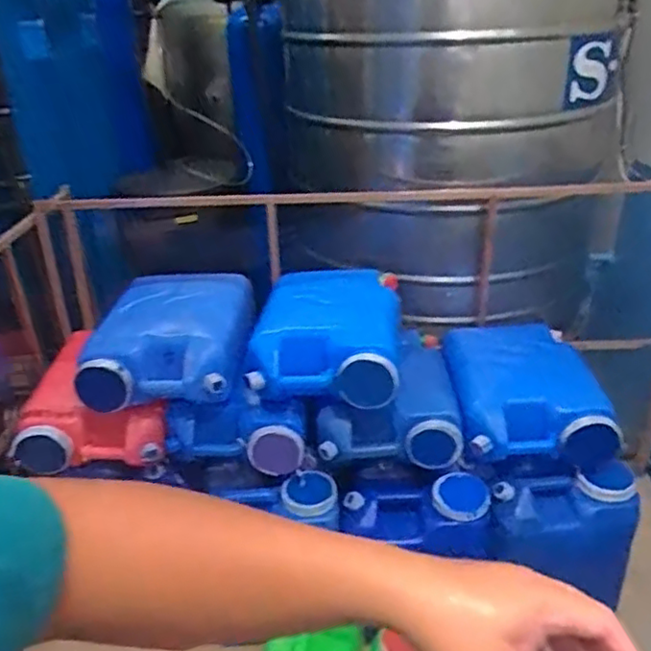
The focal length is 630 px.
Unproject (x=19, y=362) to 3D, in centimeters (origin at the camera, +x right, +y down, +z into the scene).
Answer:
(-89.7, 10.8, 184.3)

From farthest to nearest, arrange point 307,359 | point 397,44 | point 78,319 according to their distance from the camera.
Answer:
1. point 78,319
2. point 397,44
3. point 307,359

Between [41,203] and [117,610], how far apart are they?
153.5 centimetres

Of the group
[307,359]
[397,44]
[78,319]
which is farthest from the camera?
[78,319]

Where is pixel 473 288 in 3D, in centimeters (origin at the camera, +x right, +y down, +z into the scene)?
(41.1, -10.2, 174.1)

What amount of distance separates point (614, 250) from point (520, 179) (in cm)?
91.7

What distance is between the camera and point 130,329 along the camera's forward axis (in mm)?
1382

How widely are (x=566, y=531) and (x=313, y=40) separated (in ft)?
4.51

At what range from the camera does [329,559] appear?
37.8cm

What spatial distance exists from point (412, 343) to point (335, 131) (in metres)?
0.62

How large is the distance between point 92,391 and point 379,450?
2.100 feet

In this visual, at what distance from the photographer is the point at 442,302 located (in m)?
1.76

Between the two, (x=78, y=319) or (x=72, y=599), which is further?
(x=78, y=319)

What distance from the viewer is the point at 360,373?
1300 mm

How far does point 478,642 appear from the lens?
0.36 meters

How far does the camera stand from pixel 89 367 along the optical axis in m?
1.33

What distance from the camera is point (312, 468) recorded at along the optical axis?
143.5 cm

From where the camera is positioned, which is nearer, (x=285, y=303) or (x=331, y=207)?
(x=285, y=303)

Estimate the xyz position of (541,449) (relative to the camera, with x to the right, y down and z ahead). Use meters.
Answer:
(0.477, 0.275, 1.390)

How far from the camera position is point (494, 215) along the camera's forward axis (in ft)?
5.34

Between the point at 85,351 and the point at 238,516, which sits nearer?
the point at 238,516

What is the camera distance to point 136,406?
1383 mm

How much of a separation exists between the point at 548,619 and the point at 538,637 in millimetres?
14
